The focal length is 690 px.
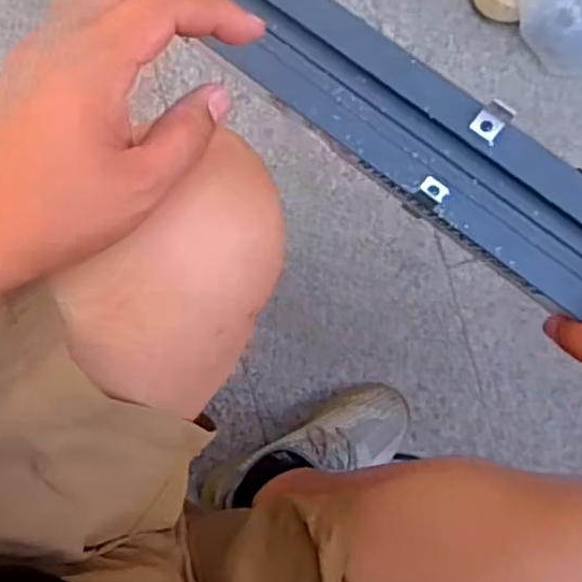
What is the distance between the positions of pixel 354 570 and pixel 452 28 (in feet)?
2.462

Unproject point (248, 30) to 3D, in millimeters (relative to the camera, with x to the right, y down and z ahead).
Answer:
(-20, -114, 305)

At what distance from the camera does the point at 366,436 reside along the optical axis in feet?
2.976

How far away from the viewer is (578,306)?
0.567m

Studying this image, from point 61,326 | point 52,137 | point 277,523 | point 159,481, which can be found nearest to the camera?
point 52,137

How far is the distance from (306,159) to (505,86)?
28.3cm

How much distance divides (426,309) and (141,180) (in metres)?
0.745

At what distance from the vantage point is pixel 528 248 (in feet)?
1.870

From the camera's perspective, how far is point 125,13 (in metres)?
0.274

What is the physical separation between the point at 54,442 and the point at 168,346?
0.081 meters

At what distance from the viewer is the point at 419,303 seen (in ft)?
3.230

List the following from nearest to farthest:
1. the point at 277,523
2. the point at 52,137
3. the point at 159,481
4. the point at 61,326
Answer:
1. the point at 52,137
2. the point at 61,326
3. the point at 159,481
4. the point at 277,523

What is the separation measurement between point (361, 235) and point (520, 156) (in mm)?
393

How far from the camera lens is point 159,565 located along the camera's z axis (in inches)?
18.60

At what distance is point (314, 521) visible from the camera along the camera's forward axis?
1.656 feet

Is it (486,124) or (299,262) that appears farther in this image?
(299,262)

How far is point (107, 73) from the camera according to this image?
0.270 m

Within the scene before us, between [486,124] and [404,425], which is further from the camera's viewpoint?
[404,425]

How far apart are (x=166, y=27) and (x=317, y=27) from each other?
0.317 m

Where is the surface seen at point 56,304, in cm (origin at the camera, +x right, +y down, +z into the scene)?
(-11.7, 0.7, 32.7)

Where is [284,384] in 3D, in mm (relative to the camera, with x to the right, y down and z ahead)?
(-16, 125, 931)

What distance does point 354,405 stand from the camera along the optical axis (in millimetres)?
910
